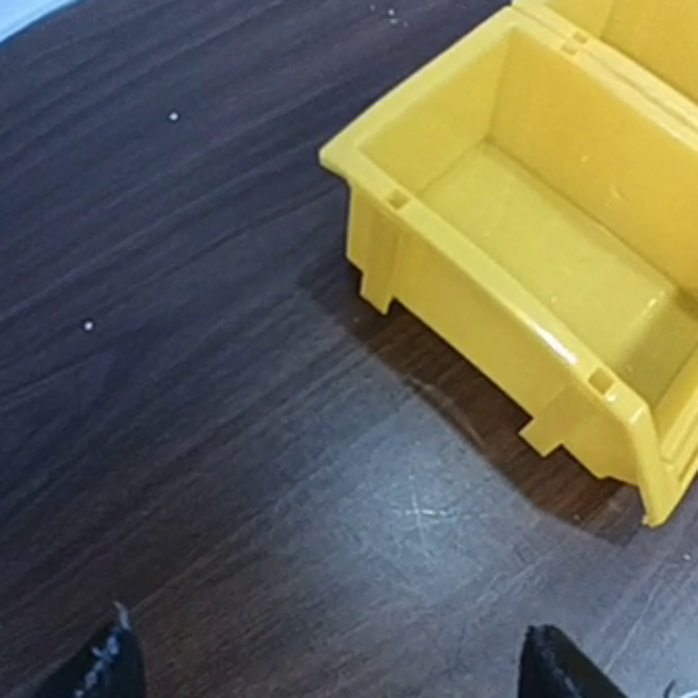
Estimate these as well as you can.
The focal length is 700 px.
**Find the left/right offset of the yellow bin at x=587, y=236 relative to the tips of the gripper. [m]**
0.121 metres right

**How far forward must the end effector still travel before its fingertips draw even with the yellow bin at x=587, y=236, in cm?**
23.4 centimetres

